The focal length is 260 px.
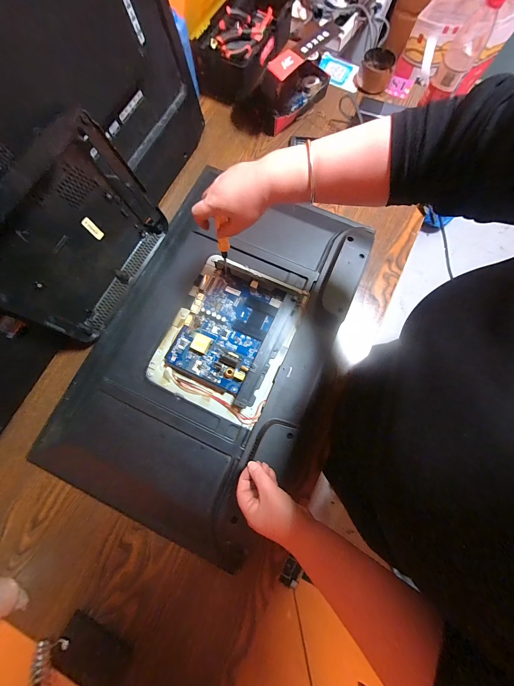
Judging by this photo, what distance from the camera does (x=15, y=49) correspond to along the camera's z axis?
0.34 metres

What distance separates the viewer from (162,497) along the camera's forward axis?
430 mm

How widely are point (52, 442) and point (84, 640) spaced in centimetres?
27.7

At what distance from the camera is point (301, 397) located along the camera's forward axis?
18.14 inches

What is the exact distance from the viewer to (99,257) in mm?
487

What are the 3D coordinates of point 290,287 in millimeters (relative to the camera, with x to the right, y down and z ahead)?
(65, -108, 515)

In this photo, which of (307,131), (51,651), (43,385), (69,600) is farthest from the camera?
(307,131)

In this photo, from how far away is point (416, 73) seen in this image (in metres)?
0.85

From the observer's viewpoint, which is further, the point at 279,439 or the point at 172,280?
the point at 172,280

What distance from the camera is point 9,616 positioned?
375 millimetres

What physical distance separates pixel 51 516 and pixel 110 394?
0.685ft

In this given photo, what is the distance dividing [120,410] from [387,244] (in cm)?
64.3

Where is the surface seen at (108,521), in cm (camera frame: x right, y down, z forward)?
(-24.2, 29.1, 42.9)

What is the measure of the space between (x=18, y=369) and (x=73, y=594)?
356 millimetres

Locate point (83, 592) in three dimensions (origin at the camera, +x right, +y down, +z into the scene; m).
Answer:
(-0.258, 0.370, 0.392)

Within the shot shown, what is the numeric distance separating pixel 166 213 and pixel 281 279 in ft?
1.01

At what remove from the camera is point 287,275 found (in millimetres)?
526

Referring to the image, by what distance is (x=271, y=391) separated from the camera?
46.2 centimetres

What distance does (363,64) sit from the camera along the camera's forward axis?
0.64m

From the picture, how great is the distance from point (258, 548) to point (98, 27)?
0.81 meters

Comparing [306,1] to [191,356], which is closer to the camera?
[191,356]

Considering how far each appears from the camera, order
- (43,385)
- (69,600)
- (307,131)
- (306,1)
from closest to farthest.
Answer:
1. (69,600)
2. (43,385)
3. (307,131)
4. (306,1)

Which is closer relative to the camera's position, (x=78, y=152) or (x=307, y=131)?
(x=78, y=152)
